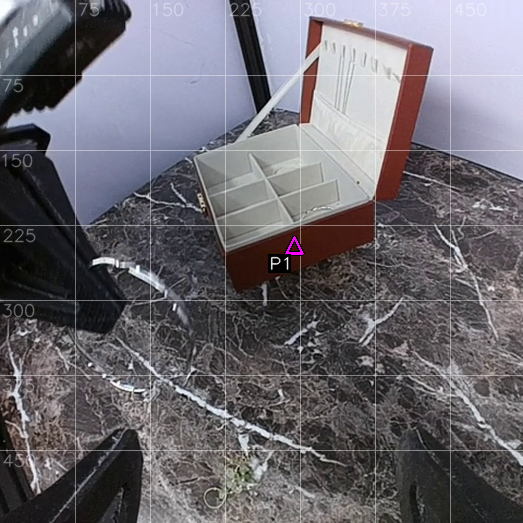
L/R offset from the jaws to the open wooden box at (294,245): right by 3 cm
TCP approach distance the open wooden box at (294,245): 30 cm
